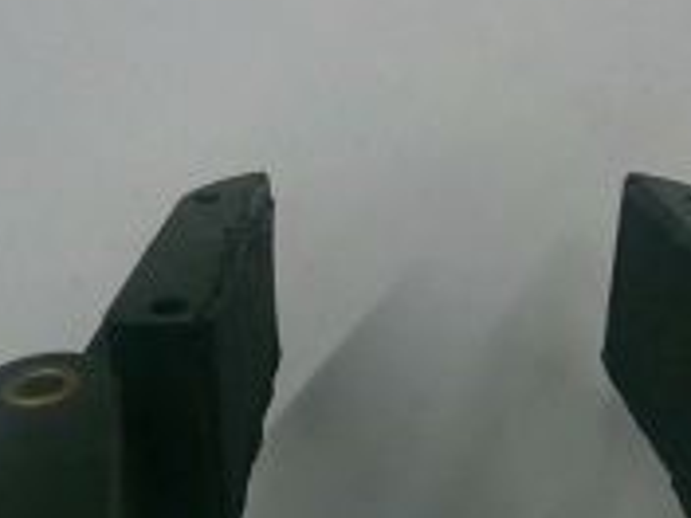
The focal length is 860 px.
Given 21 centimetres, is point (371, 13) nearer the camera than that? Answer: yes
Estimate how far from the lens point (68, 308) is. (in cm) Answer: 12.5 centimetres
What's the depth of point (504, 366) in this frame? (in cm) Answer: 11.3 centimetres
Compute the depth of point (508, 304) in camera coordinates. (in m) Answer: 0.117 metres
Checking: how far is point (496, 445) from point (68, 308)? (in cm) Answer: 6.4 centimetres
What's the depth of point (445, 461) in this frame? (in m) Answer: 0.107 metres
